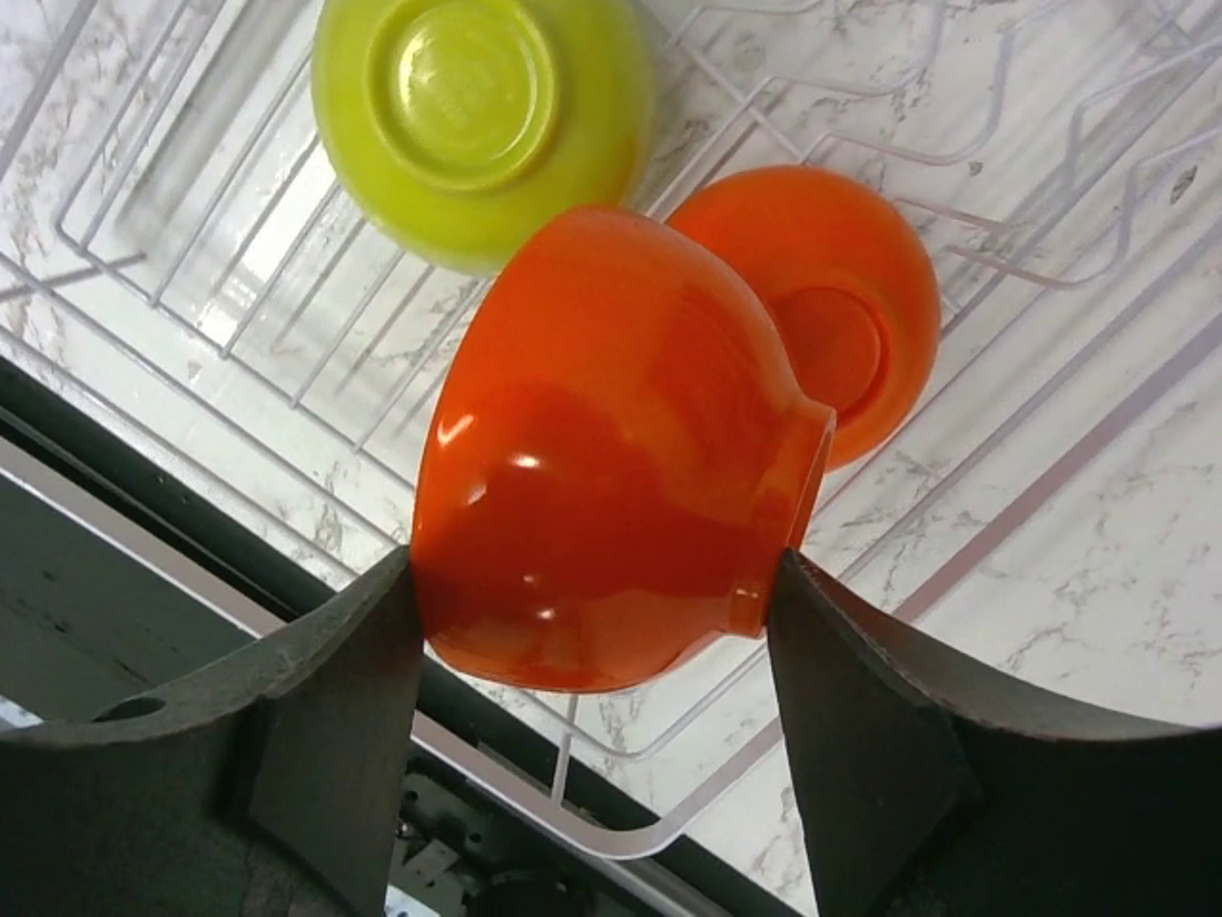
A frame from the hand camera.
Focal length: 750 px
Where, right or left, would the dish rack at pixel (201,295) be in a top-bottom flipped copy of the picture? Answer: left
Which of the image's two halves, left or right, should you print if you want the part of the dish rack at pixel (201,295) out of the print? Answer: right
